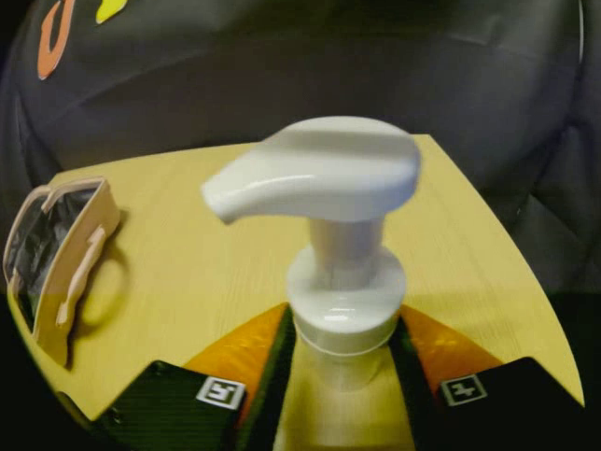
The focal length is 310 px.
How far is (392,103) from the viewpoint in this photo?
20.80 inches

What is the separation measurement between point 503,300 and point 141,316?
35.1cm

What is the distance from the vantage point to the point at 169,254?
32.6cm

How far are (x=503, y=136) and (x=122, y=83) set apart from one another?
84.2cm

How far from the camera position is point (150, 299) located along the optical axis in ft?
0.92

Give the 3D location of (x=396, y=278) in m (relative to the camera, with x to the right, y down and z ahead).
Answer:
(0.035, 0.023, 0.110)

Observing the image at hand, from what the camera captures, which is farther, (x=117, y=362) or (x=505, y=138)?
(x=505, y=138)

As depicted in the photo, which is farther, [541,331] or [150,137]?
[150,137]

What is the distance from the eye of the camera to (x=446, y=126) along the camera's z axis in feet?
1.83

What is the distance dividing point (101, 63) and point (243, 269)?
56.2 centimetres

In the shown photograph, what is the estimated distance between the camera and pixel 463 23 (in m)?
0.39

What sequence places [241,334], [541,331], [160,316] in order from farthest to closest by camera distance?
[160,316] → [541,331] → [241,334]

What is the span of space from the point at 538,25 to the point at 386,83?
1.281ft

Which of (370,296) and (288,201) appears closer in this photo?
(288,201)

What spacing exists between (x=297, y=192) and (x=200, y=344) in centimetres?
22.6

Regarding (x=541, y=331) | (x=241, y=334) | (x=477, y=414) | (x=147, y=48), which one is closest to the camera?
(x=477, y=414)

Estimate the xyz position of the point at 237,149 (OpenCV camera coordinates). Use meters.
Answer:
(-0.115, -0.152, 0.526)

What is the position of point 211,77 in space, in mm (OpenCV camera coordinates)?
(-174, -307, 491)

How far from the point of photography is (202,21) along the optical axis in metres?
0.41

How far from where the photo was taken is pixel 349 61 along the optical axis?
0.47 meters

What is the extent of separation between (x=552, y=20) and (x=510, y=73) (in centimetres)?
20.2

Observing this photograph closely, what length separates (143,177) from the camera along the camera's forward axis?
0.48 metres

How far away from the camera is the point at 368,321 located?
10.4cm
